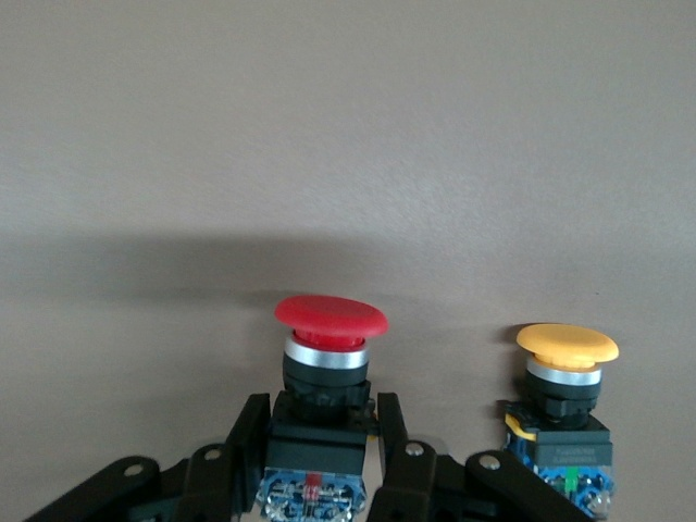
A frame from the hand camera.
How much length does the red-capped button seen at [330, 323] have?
3.6 cm

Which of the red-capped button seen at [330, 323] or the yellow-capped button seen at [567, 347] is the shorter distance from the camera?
The red-capped button

